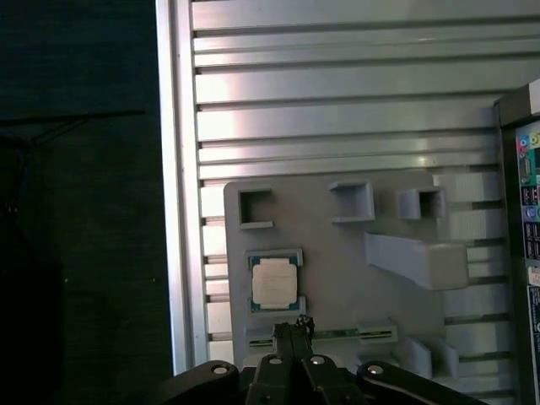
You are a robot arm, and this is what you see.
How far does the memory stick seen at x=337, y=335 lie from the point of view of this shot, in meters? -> It's roughly 0.326m from the lens.
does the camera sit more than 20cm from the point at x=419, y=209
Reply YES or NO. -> YES
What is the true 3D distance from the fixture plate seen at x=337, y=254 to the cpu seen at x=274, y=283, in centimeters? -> Straight line: 7.2cm.
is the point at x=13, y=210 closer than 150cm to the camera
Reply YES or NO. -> YES
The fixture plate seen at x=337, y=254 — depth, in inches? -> It's 13.5in away.
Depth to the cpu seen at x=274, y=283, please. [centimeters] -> I'd estimate 32.4cm.
